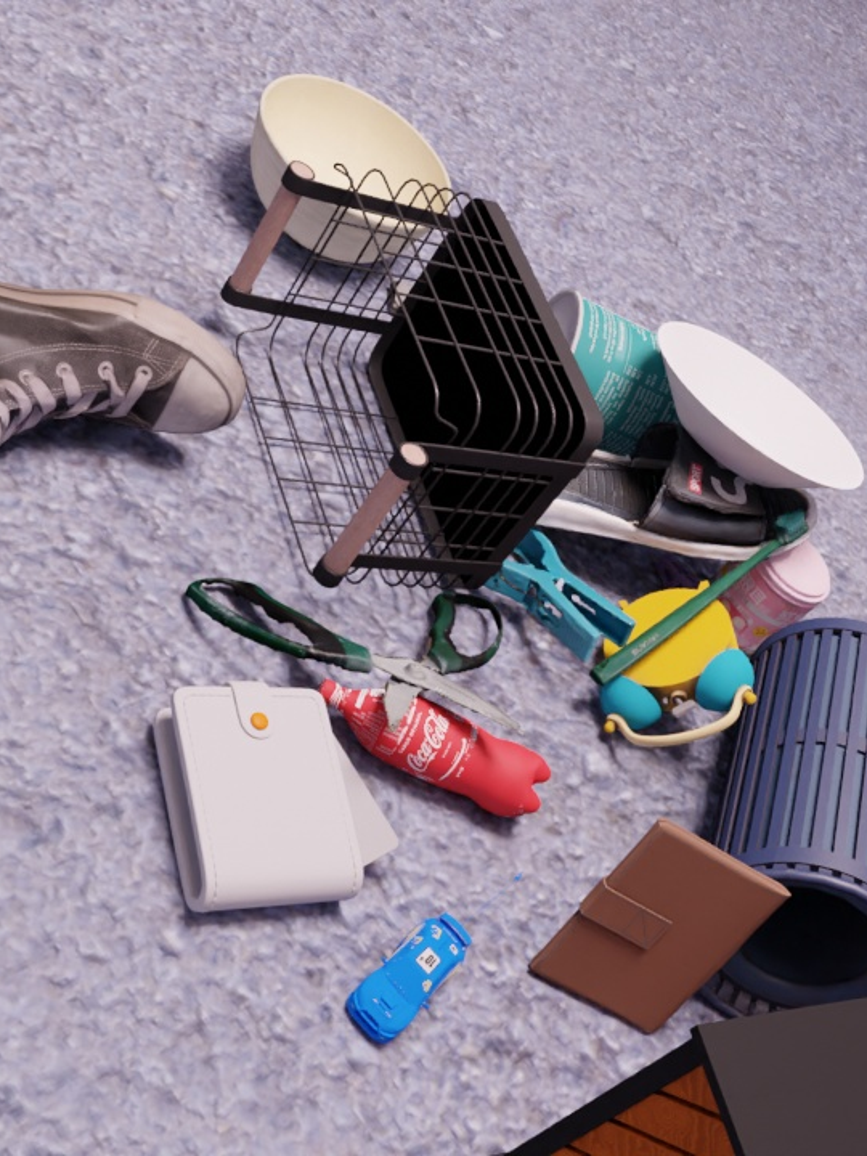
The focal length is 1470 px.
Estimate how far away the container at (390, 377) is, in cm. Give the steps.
Edge pixels: (411, 182), (411, 586)
Physical span across the line of sight ≈ 24.4 cm
Span in pixels = 586 - 182 = 404 px
Depth = focal length × physical span / span in pixels = 1470 × 24.4 / 404 = 88.8 cm
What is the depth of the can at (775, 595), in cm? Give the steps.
Edge pixels: (732, 624), (825, 561)
Physical span across the line of sight ≈ 8.0 cm
Span in pixels = √((825 - 732)² + (624 - 561)²) = 112 px
Depth = focal length × physical span / span in pixels = 1470 × 8.0 / 112 = 105.0 cm
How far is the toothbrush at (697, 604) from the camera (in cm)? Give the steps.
Edge pixels: (595, 681), (805, 514)
Physical span across the line of sight ≈ 17.4 cm
Span in pixels = √((805 - 595)² + (681 - 514)²) = 268 px
Depth = focal length × physical span / span in pixels = 1470 × 17.4 / 268 = 95.4 cm
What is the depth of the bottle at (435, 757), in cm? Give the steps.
Edge pixels: (319, 690), (538, 795)
Physical span across the line of sight ≈ 13.6 cm
Span in pixels = √((538 - 319)² + (795 - 690)²) = 243 px
Depth = focal length × physical span / span in pixels = 1470 × 13.6 / 243 = 82.3 cm
